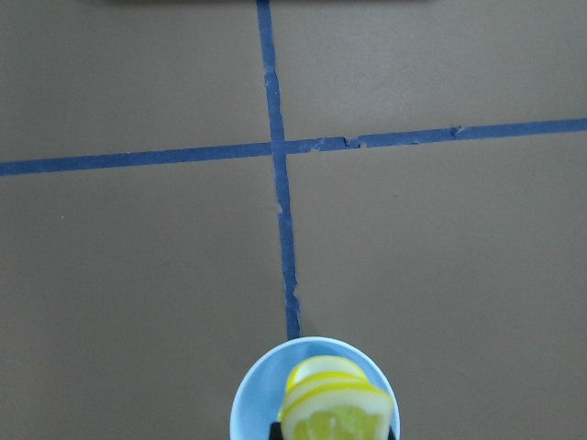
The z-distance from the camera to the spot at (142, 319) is 0.279 meters.
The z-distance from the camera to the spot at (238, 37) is 0.318 meters.
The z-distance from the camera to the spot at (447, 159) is 0.306 meters.
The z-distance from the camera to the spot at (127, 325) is 0.278 meters.
